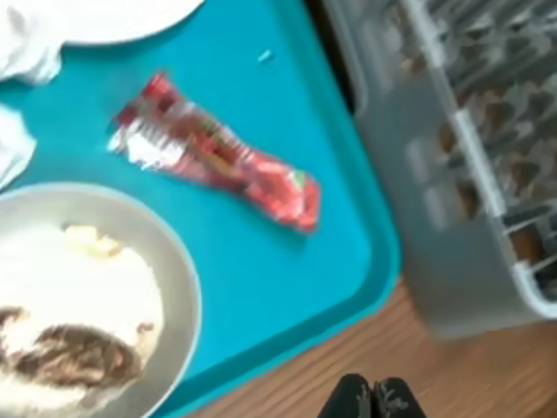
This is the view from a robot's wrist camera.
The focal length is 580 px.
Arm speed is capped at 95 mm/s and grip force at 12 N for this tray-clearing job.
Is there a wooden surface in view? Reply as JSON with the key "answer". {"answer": "yes"}
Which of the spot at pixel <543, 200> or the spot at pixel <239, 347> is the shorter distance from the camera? The spot at pixel <239, 347>
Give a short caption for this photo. Messy tray beside a grey rack
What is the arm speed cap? The arm speed is capped at 95 mm/s.
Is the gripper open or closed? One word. Closed
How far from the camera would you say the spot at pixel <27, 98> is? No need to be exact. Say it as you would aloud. Thirty-four centimetres
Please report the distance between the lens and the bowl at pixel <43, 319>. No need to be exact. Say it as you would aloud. Thirty centimetres
